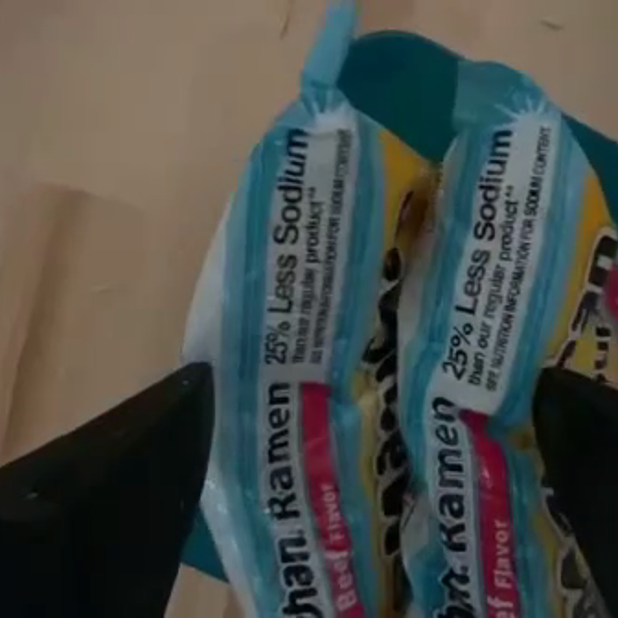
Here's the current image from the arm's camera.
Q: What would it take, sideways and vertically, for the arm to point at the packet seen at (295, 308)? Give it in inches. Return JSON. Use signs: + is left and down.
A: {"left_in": 0.6, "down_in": -0.7}
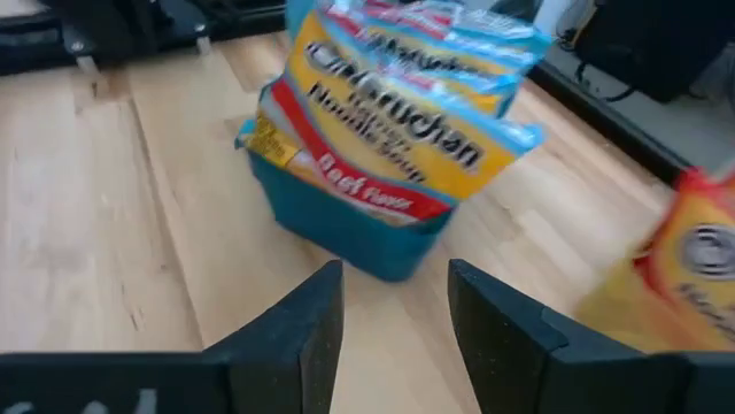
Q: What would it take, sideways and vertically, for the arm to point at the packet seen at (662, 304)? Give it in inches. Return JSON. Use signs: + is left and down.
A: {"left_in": -5.3, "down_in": 2.0}
